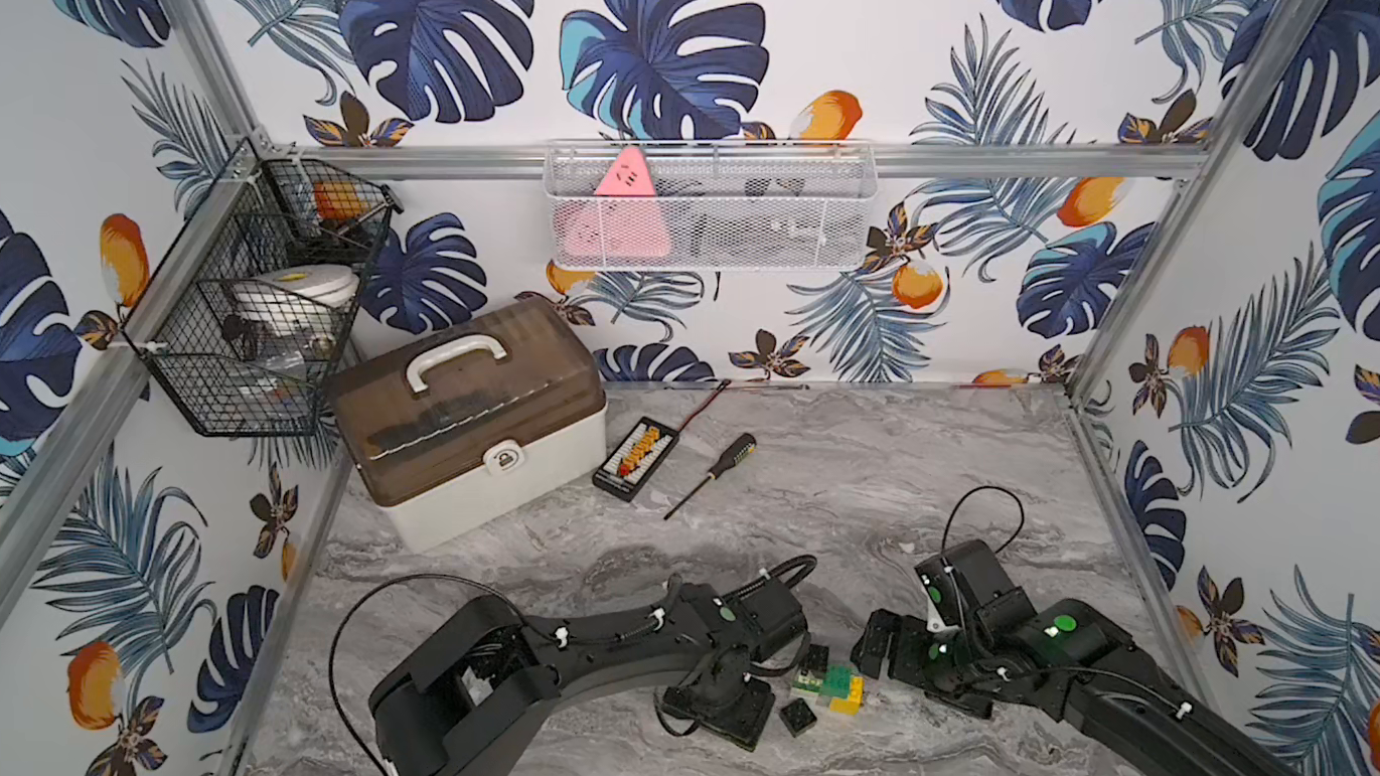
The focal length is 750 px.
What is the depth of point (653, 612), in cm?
58.3
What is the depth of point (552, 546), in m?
1.043
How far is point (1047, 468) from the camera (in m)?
1.130
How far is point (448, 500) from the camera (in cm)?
93.7
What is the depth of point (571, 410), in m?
1.007
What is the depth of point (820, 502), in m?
1.092
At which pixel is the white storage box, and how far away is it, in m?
(464, 427), 0.903 m
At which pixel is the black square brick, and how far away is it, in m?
(797, 717), 0.873 m
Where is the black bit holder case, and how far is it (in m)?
(634, 461), 1.109 m
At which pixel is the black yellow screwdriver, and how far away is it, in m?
(745, 446), 1.122 m
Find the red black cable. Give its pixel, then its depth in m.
(722, 385), 1.236 m
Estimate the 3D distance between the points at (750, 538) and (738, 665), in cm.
41.6
